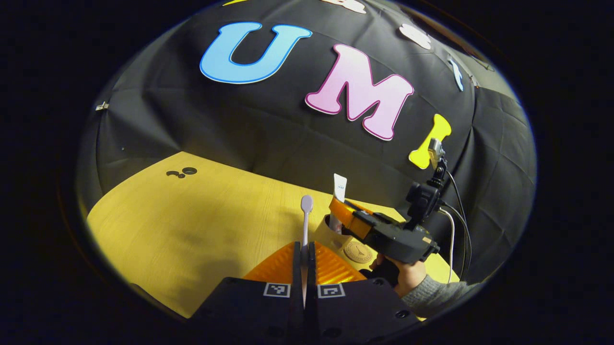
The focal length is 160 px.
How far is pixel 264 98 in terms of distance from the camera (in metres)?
0.390

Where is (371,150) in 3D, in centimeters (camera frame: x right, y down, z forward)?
(24.3, -10.5, 53.1)

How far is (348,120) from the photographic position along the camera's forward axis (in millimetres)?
462

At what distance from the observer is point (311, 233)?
0.364 m

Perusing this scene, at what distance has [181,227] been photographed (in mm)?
212

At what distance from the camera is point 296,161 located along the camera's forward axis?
21.22 inches

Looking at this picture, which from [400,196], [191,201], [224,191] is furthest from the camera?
[400,196]

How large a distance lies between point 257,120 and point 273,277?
1.520ft

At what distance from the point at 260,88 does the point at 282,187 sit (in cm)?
38.6

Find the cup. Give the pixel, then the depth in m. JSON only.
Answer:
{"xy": [330, 236], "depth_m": 0.257}

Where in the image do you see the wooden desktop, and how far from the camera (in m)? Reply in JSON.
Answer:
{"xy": [192, 221], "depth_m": 0.244}

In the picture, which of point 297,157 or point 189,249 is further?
point 297,157

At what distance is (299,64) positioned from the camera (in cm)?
34.3

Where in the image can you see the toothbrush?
[306,218]

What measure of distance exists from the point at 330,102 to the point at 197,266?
22.06 inches

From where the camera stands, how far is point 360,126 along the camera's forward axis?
479 mm

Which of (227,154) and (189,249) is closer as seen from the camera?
(189,249)

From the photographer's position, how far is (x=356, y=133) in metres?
0.492

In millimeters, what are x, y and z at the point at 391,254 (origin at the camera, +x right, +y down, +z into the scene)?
(100, 105, 137)

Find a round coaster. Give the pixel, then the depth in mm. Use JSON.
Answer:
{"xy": [358, 250], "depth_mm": 339}

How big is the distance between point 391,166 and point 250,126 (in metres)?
0.574
